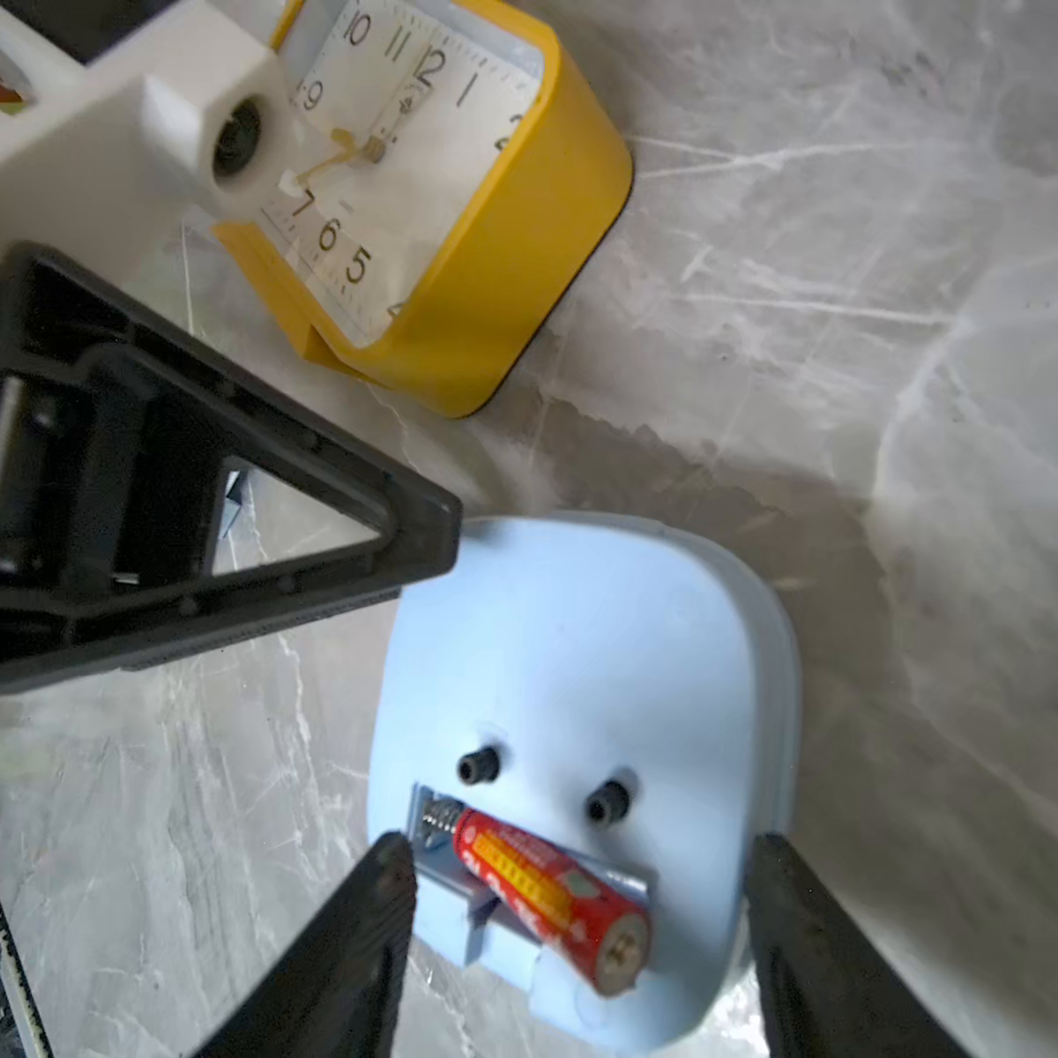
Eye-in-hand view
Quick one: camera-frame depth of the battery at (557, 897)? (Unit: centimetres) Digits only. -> 10.2
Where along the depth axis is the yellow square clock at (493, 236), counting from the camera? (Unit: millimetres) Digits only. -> 156
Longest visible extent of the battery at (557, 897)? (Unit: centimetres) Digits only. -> 4.9
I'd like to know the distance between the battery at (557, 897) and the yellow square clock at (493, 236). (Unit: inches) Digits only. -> 5.6
